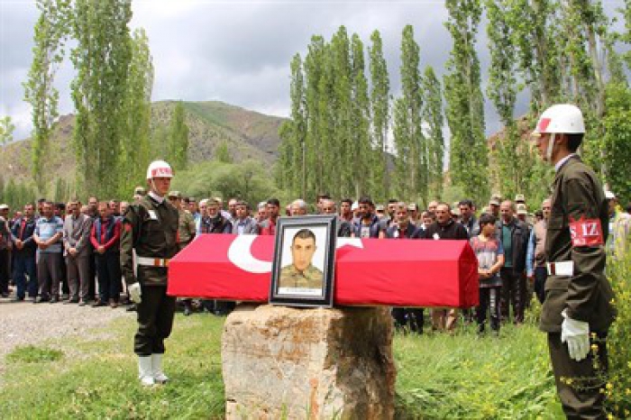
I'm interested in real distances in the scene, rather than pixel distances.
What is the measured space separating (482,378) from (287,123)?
142 ft

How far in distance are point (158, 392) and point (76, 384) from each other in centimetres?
96

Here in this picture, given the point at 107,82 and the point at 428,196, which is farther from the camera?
the point at 428,196

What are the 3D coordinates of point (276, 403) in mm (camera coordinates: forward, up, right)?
(4359, -1403, -284)

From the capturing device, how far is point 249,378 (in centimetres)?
450

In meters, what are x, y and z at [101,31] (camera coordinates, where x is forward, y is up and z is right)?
(24.50, 7.26, -8.73)

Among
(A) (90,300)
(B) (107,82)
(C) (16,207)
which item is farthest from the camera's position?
(C) (16,207)

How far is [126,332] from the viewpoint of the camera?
9.55m

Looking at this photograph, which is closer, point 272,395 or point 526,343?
point 272,395

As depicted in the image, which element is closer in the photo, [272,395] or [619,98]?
[272,395]

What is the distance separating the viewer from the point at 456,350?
630 cm

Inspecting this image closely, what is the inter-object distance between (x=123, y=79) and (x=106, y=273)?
48.2ft

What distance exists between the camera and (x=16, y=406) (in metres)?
5.30

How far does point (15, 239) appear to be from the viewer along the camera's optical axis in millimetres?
13906

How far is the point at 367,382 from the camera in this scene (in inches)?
174

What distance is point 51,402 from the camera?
16.8 feet

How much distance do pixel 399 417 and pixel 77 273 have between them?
1052cm

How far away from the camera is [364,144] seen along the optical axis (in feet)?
124

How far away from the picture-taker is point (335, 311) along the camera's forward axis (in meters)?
4.26

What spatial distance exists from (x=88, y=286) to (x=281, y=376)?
975 cm

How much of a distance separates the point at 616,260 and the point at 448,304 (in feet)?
6.14

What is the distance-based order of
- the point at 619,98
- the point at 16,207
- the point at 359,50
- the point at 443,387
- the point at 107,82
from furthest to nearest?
1. the point at 16,207
2. the point at 359,50
3. the point at 107,82
4. the point at 619,98
5. the point at 443,387

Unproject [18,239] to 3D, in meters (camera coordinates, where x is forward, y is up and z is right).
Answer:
(13.97, -0.68, -6.90)
